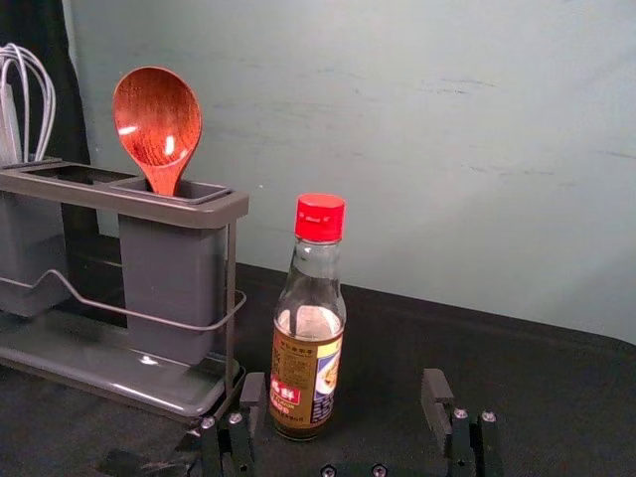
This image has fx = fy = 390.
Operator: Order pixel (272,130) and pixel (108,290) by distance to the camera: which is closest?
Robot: Pixel (108,290) is closer.
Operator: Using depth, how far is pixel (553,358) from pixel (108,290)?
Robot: It's about 50.7 cm.
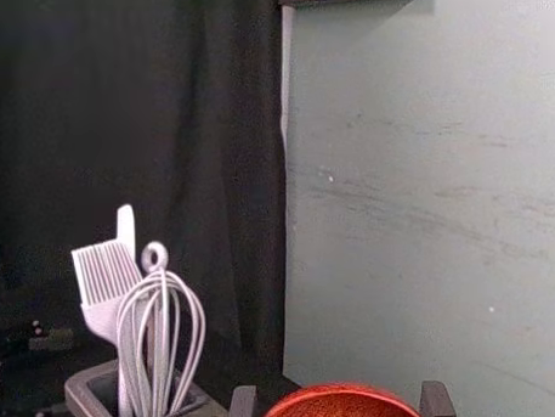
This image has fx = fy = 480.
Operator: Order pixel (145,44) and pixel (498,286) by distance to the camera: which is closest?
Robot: Pixel (498,286) is closer.
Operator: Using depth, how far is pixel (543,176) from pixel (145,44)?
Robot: It's about 63.8 cm.
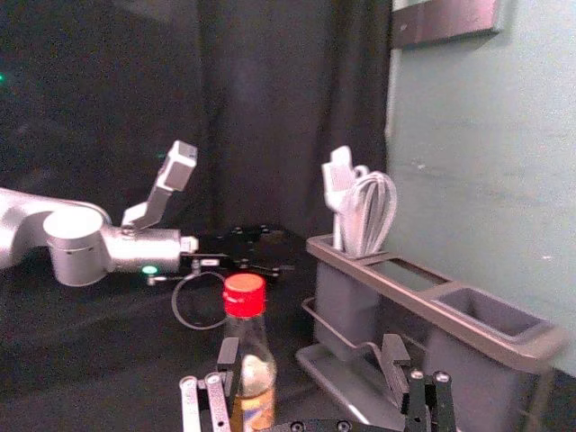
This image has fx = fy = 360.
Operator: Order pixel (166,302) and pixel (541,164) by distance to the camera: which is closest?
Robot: Pixel (166,302) is closer.
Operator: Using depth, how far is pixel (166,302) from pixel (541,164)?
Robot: It's about 74.8 cm.
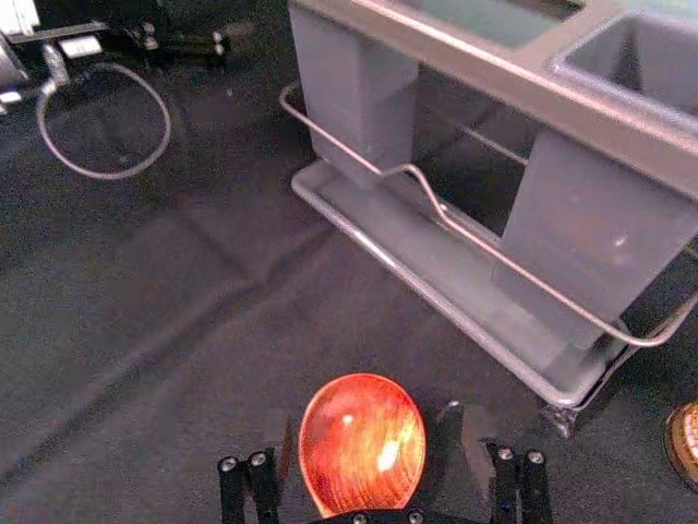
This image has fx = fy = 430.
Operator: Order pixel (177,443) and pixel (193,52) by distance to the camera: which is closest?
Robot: Pixel (177,443) is closer.
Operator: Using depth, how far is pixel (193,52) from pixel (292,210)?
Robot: It's about 12.6 cm.
